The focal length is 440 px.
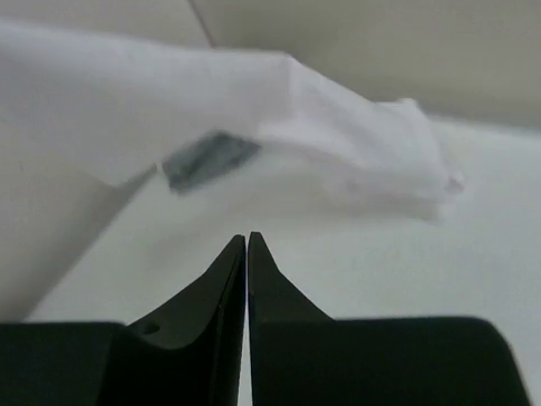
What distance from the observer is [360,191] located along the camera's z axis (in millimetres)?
651

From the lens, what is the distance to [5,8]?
0.63m

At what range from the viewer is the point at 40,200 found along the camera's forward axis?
0.76 metres

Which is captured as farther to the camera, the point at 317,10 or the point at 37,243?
the point at 37,243

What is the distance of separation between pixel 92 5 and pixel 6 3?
0.14 meters

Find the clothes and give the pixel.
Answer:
(327, 127)

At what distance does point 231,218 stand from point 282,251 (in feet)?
0.40

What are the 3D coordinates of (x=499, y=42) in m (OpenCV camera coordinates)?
(0.282, -0.198, 0.535)

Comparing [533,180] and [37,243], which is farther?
[37,243]

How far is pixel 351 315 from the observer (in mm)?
543

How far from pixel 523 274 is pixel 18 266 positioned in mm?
781

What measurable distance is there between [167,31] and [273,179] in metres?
0.39

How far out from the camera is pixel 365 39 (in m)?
0.66

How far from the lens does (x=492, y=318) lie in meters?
0.48

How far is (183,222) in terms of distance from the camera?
2.457ft

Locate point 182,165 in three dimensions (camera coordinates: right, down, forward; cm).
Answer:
(-15.5, -6.6, 76.4)

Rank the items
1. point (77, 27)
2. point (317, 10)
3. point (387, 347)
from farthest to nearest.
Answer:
point (77, 27) > point (317, 10) > point (387, 347)

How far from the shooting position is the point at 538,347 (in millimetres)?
452
